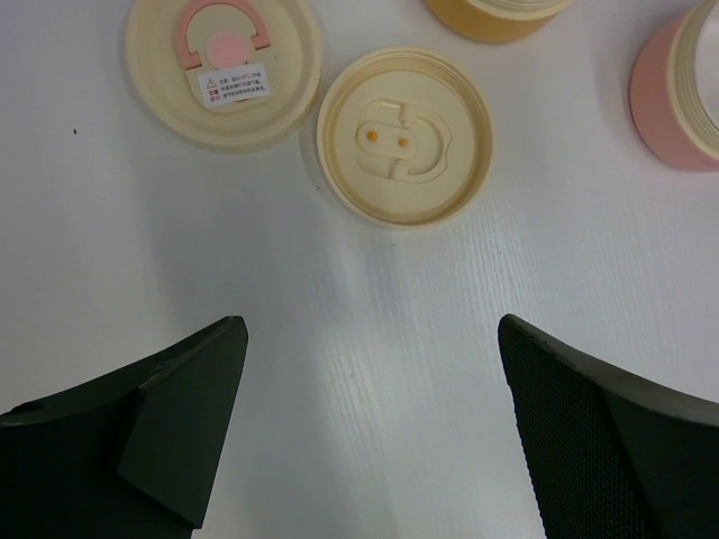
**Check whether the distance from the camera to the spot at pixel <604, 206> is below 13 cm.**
no

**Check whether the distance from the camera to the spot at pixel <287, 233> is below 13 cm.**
no

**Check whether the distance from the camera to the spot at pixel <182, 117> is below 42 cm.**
yes

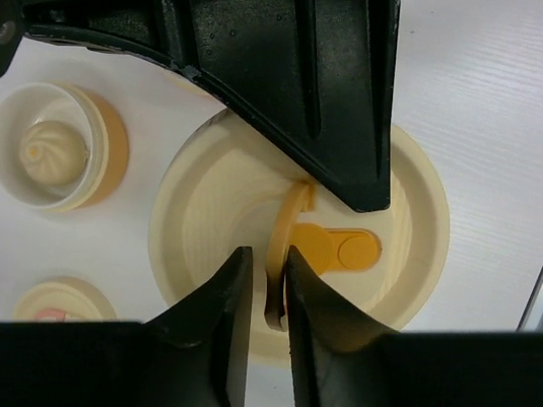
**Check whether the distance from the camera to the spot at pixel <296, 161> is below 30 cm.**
yes

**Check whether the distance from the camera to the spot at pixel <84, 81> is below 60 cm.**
yes

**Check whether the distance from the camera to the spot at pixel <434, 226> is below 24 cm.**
yes

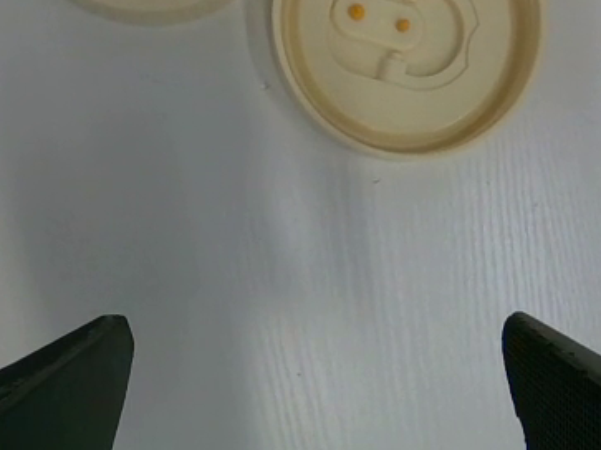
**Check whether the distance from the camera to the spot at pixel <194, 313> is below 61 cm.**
yes

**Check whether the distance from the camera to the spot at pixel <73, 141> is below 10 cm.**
no

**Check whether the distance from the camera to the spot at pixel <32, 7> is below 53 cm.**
yes

